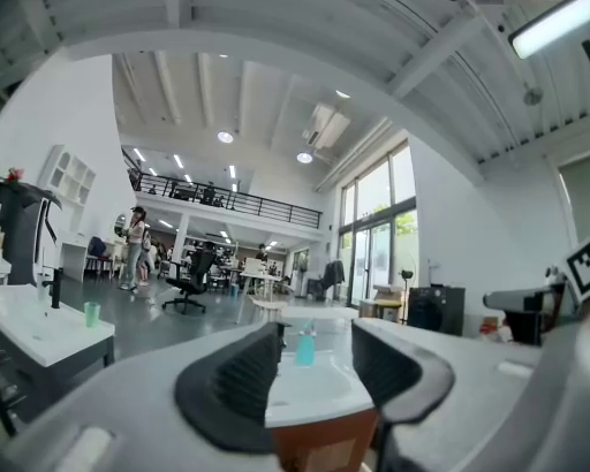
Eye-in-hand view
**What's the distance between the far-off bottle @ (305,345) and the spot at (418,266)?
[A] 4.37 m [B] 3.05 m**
B

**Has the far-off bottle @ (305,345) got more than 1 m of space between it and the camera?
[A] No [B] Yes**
A

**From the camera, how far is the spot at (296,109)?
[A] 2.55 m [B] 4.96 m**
B

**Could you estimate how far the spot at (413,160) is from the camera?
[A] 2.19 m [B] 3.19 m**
B

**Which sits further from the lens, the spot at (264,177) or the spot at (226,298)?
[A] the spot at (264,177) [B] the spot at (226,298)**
A

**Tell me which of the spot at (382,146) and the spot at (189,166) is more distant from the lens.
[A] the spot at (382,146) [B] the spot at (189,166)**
B

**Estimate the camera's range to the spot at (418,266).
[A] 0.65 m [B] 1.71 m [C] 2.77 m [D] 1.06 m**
C

